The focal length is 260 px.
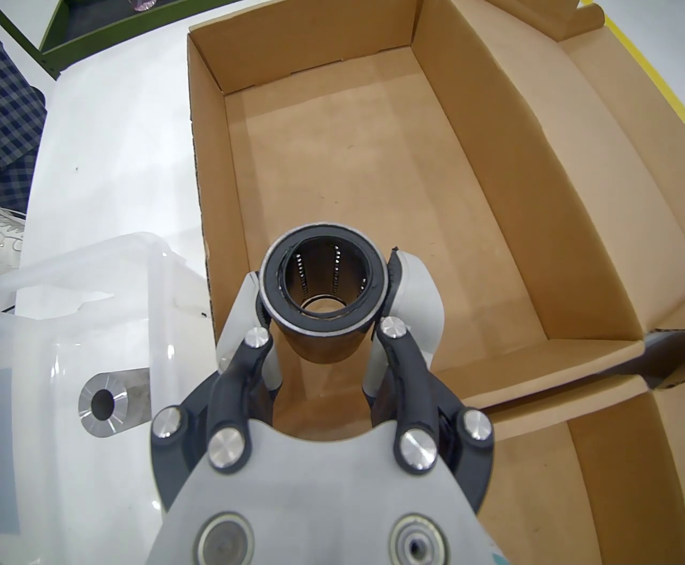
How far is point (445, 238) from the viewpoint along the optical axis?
19.9cm

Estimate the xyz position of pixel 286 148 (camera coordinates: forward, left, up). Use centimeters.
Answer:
(23.5, 4.8, 11.5)

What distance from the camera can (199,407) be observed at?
0.074m

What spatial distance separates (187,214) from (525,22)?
1.279ft

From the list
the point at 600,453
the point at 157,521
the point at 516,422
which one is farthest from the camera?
the point at 157,521

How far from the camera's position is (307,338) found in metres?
0.097

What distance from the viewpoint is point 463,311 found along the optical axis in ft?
0.604

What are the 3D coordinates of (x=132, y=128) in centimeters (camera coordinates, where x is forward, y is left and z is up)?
(26.5, 22.4, 15.7)

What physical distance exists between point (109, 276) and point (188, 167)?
0.148m

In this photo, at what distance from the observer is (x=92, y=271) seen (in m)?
0.129

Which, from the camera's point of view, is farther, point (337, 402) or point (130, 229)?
point (130, 229)

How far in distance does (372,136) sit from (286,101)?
0.097 metres

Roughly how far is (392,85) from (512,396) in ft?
0.894

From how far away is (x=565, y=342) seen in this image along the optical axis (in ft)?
0.503

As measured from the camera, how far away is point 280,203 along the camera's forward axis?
221 millimetres

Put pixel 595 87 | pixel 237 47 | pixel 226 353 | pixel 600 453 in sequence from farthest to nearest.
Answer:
pixel 595 87
pixel 237 47
pixel 600 453
pixel 226 353

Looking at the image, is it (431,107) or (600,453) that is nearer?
(600,453)

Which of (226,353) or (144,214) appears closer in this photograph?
(226,353)

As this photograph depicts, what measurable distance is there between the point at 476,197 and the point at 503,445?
0.597ft

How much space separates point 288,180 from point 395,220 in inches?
3.96

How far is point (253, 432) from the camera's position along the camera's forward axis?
6.0cm

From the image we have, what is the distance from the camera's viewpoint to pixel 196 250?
0.719ft

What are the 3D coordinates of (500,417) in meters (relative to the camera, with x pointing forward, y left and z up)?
(0.116, -0.077, -0.068)
